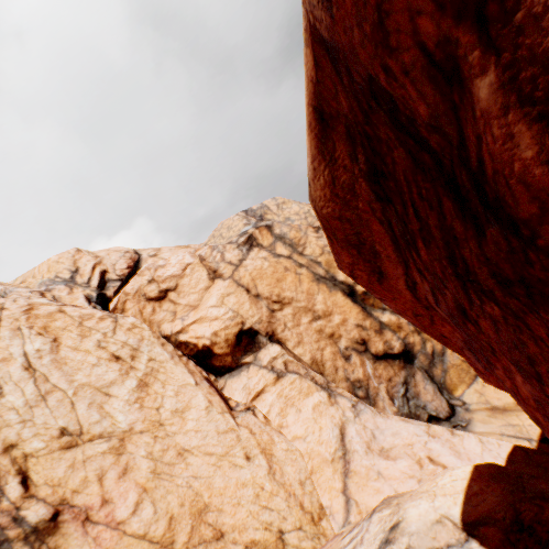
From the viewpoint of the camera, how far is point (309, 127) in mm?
3672

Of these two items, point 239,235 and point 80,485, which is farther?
point 239,235

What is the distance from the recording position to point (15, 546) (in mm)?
8809

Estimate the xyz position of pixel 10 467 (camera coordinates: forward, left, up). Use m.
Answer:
(10.65, 8.45, -6.15)

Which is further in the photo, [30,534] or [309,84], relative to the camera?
[30,534]

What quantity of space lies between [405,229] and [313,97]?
1547 millimetres

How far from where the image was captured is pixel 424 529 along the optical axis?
7.85 m

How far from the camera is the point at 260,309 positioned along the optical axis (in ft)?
69.9

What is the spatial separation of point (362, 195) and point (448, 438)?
13.4 m

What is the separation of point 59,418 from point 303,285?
15.2 m

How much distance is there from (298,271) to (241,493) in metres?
14.1

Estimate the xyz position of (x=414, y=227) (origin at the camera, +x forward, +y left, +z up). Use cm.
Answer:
(316, -120, 41)

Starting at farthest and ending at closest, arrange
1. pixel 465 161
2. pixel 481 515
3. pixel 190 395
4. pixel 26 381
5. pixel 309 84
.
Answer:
1. pixel 190 395
2. pixel 26 381
3. pixel 481 515
4. pixel 309 84
5. pixel 465 161

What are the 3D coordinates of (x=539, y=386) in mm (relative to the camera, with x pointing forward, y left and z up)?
(2832, -2010, -857)

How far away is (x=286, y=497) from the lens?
41.7ft

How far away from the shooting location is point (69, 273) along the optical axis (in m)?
23.3

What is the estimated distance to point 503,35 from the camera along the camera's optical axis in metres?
1.45

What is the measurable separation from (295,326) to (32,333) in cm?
1377

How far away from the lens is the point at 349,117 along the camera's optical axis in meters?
3.23

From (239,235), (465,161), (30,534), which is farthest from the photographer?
(239,235)

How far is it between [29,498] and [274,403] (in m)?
10.2

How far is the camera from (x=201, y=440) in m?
14.0

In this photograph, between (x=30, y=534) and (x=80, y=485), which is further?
(x=80, y=485)
